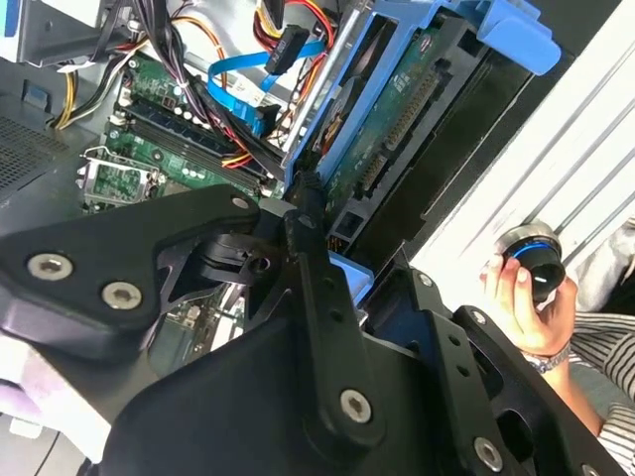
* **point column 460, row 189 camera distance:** 22.7 cm
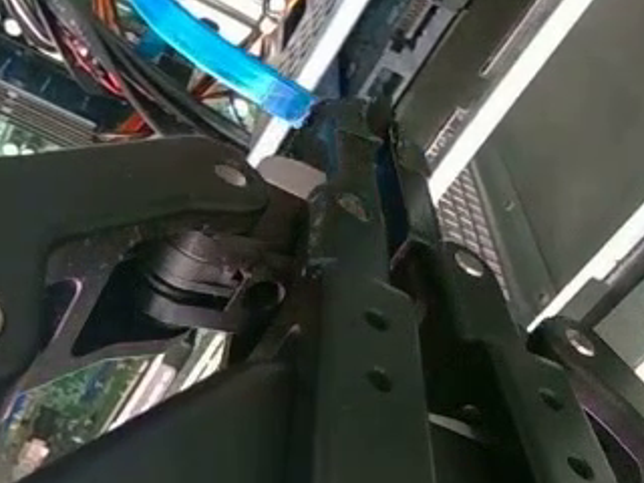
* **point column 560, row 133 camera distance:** 27.2 cm
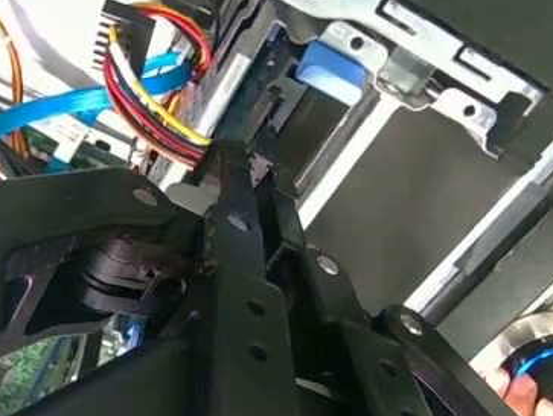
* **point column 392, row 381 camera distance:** 9.2 cm
